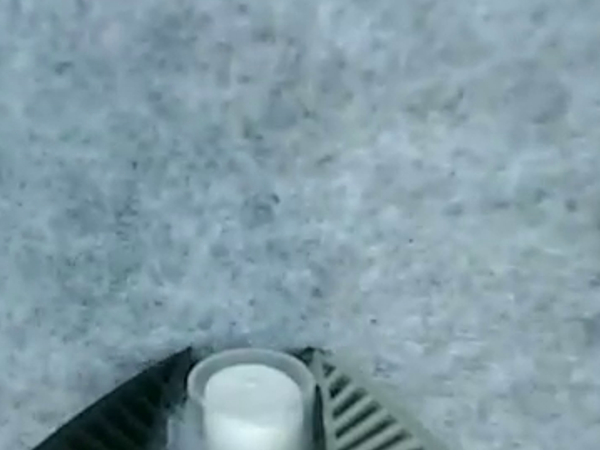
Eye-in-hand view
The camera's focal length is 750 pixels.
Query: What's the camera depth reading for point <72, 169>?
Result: 97 mm
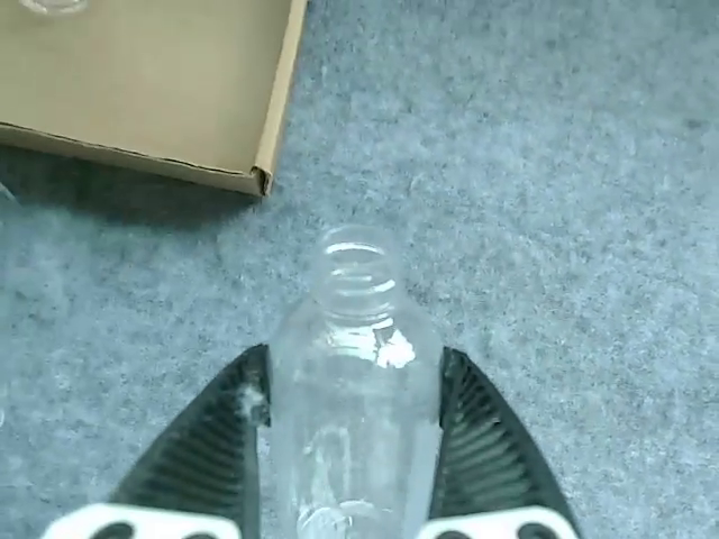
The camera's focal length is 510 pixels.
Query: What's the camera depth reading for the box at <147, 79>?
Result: 220 mm
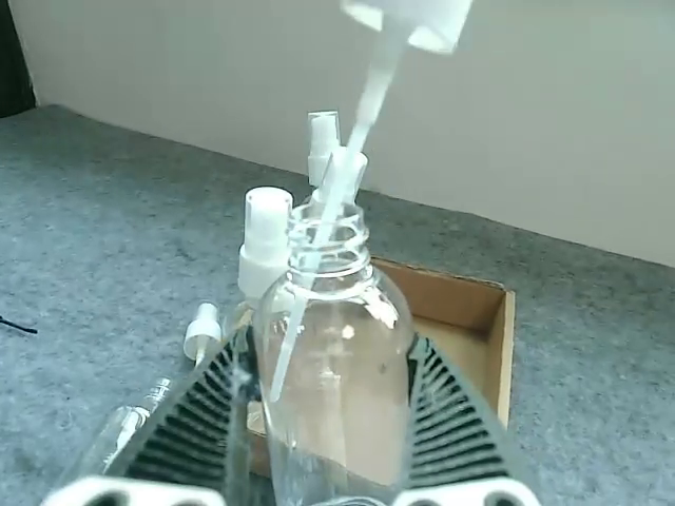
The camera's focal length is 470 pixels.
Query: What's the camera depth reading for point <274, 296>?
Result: 115 mm
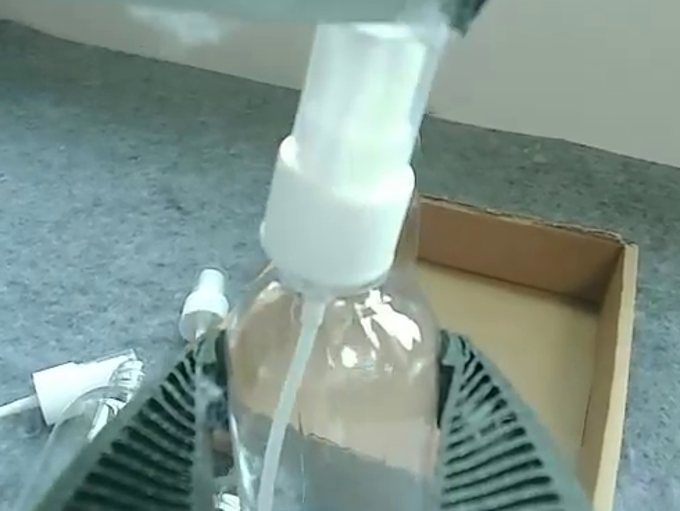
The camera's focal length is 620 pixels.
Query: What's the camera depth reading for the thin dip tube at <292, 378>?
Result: 102 mm
